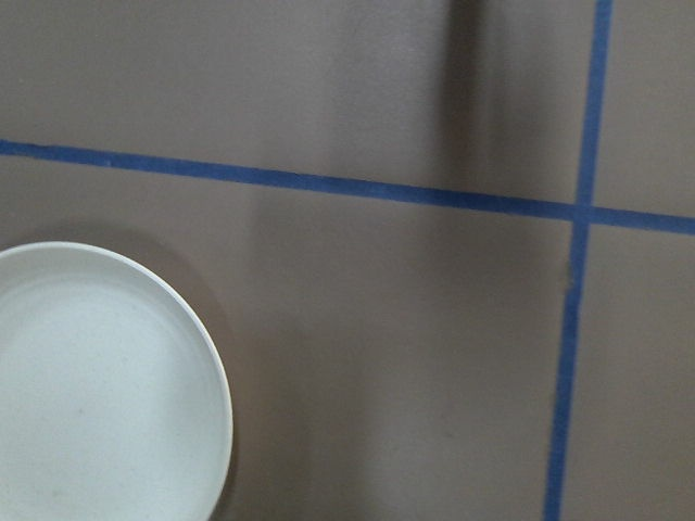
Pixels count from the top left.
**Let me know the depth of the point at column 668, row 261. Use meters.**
Its depth is about 0.29m.

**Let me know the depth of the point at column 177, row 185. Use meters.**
Its depth is about 0.31m.

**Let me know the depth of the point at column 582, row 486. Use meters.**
Its depth is about 0.29m.

